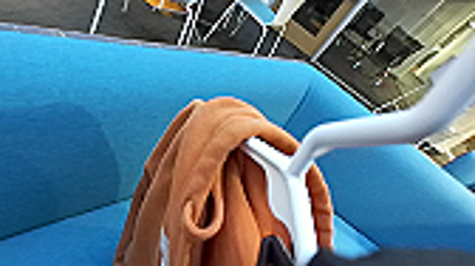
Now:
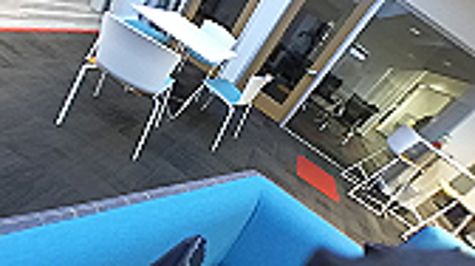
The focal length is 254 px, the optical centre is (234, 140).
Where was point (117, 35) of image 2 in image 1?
out of view
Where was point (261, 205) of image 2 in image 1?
[309, 95]
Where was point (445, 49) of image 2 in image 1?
out of view
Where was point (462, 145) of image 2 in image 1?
out of view
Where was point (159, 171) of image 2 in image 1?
hidden
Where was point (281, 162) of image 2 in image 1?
hidden
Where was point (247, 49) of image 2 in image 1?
out of view
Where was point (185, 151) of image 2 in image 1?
hidden
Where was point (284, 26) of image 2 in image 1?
out of view
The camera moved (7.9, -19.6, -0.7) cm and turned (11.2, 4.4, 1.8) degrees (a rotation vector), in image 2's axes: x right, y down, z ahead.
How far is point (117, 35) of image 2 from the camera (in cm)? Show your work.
Same point in image 1: out of view, so can't triangulate
Depth ≈ 130.4 cm
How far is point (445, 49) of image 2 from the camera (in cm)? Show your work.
Same point in image 1: out of view, so can't triangulate
Depth ≈ 289.7 cm
